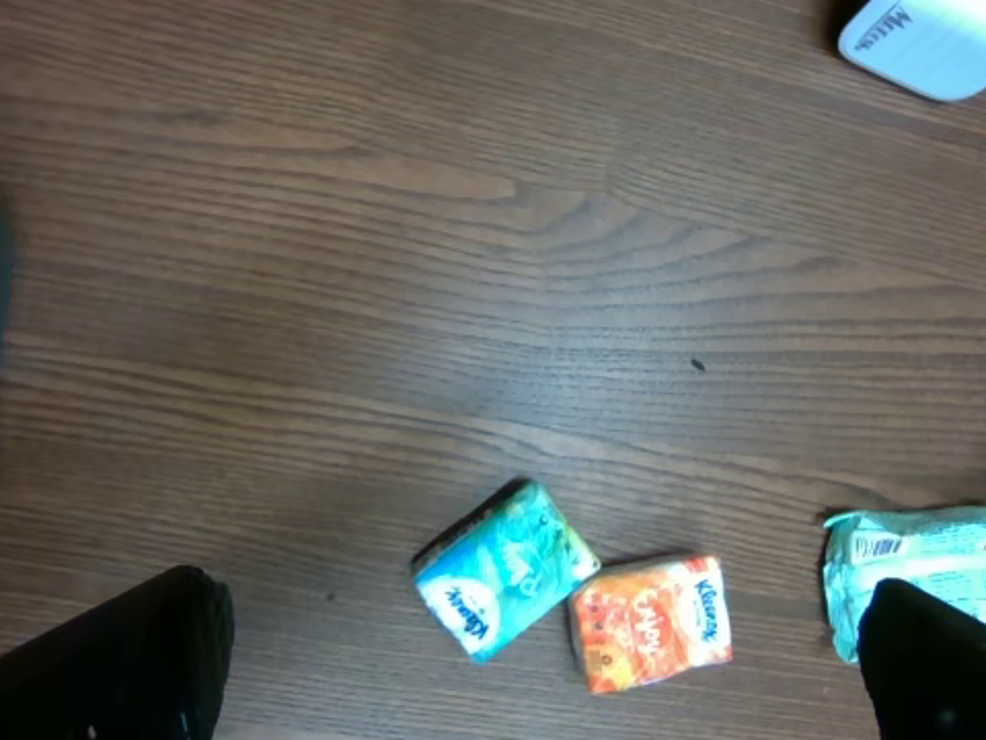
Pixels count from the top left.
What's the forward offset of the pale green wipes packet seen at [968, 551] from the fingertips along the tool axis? 0.195 meters.
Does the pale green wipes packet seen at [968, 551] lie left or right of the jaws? Right.
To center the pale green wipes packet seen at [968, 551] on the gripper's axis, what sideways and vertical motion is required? Right 0.222 meters, down 0.161 meters.
